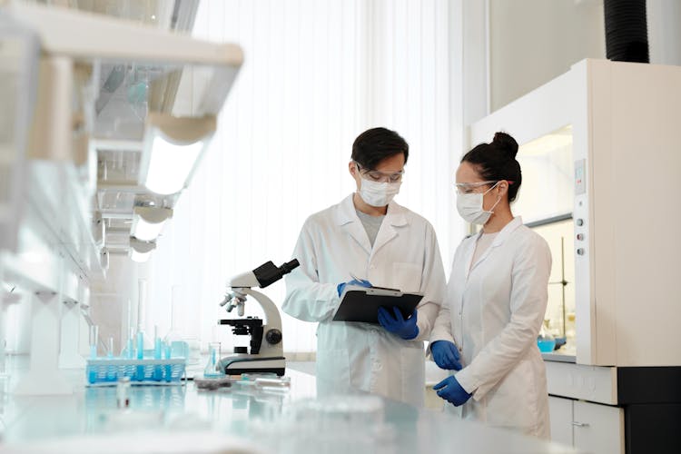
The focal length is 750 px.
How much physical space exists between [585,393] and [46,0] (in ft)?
9.00

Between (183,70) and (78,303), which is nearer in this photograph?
(183,70)

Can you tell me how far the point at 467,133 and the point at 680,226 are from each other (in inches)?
75.5

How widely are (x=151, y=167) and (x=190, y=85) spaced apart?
0.40 meters

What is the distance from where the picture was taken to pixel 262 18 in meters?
4.66

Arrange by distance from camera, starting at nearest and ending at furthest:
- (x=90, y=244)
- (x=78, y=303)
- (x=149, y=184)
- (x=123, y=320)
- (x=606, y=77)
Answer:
(x=149, y=184)
(x=90, y=244)
(x=78, y=303)
(x=606, y=77)
(x=123, y=320)

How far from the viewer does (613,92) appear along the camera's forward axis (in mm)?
3293

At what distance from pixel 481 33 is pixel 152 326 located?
2.89m

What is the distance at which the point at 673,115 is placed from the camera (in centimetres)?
333

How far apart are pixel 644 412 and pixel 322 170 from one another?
237 cm

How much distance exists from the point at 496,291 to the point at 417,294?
27 centimetres

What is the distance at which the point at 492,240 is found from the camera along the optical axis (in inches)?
99.2

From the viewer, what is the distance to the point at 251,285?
2.36m

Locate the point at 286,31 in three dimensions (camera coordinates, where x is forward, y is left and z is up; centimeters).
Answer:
(470, 34, 123)

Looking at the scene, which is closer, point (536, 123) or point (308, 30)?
point (536, 123)

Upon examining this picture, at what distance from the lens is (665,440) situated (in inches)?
121

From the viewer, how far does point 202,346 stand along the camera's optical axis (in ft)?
13.9

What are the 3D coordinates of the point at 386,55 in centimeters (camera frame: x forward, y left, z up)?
(489, -30, 112)

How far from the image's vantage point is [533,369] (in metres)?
2.32

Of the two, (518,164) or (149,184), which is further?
(518,164)

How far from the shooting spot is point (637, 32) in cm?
356

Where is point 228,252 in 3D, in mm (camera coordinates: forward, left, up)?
(4441, 668, -154)

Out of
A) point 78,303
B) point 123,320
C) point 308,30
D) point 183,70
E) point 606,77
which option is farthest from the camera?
point 308,30
